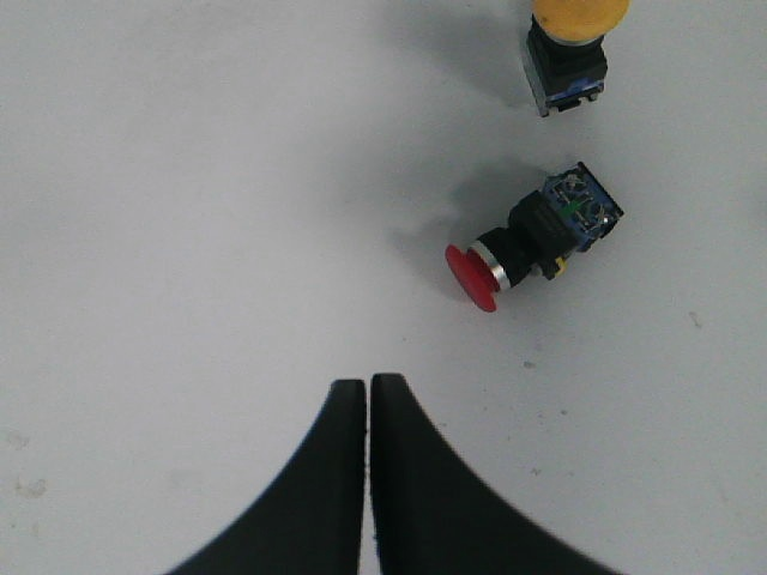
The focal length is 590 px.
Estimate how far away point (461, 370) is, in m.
0.303
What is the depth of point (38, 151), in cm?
37.7
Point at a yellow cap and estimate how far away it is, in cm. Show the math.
Pixel: (573, 20)
Opposite edges: (537, 20), (620, 20)
Size in the image = 620 - 537 = 83 px
Physical size ≈ 3.3 cm
Depth = focal length · physical size / size in the image = 590 · 3.3 / 83 = 23.5 cm
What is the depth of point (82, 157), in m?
0.370
